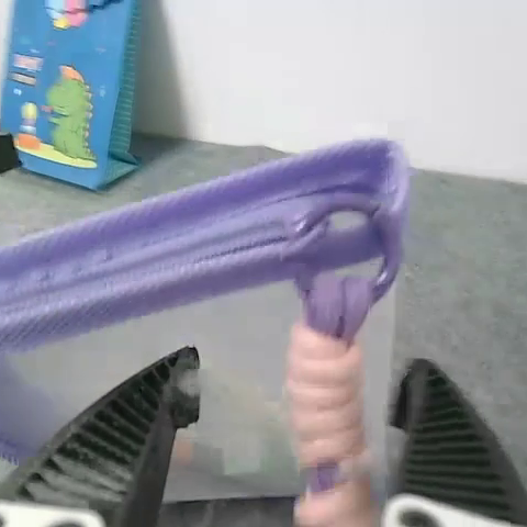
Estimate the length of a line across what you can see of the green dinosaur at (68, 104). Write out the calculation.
True size ≈ 9.1 cm
Endpoints: (67, 75), (72, 157)
Size in the image = √((72 - 67)² + (157 - 75)²) = 82 px
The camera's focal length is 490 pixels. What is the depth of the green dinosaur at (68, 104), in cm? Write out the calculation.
Distance = focal length · true size / size in the image = 490 · 9.1 / 82 = 54.4 cm
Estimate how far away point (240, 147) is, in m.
0.599
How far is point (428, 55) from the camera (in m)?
0.440
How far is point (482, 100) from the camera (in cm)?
43.9
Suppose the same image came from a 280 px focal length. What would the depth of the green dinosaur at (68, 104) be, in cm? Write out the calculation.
Distance = focal length · true size / size in the image = 280 · 9.1 / 82 = 31.1 cm
